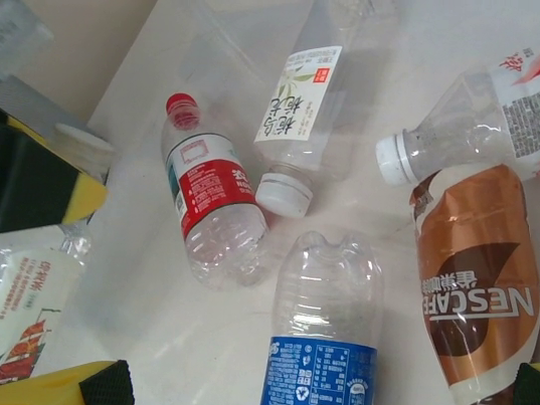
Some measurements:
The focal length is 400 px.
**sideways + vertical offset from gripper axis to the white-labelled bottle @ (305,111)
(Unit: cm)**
left 1.3 centimeters, up 2.8 centimeters

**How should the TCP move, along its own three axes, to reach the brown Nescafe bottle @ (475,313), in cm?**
right 6.6 centimeters, down 3.2 centimeters, forward 7.0 centimeters

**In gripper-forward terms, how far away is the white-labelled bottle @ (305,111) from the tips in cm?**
approximately 22.6 centimeters

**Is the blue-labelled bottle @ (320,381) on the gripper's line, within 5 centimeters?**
no

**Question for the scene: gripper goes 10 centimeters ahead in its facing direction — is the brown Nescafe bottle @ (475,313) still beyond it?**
no

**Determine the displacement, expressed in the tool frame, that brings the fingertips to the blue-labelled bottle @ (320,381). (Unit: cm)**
left 0.1 centimeters, down 8.1 centimeters, forward 7.8 centimeters

